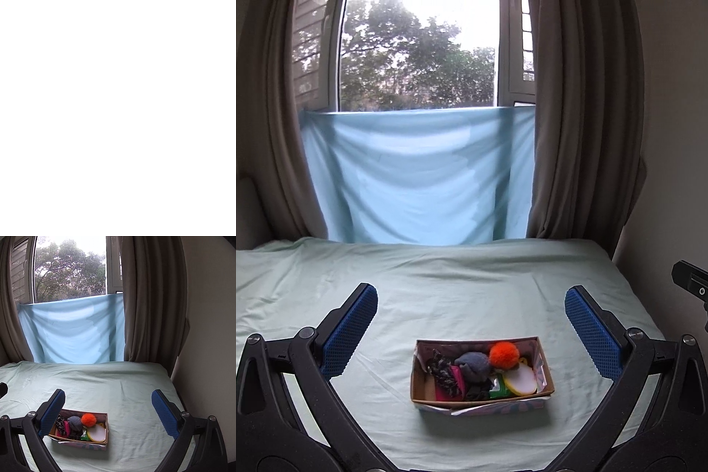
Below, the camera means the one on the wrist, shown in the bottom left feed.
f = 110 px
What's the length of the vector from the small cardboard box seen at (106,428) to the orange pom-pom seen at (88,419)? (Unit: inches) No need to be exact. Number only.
4
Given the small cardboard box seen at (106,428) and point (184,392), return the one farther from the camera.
point (184,392)
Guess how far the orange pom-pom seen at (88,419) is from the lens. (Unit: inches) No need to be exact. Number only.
17
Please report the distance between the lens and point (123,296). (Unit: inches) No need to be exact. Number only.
31
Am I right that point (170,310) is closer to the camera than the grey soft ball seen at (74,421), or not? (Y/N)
N
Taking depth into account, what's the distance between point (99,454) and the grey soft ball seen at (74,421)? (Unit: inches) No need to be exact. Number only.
8
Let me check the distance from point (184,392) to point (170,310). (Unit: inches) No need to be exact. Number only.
27
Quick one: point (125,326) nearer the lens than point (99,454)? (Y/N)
N
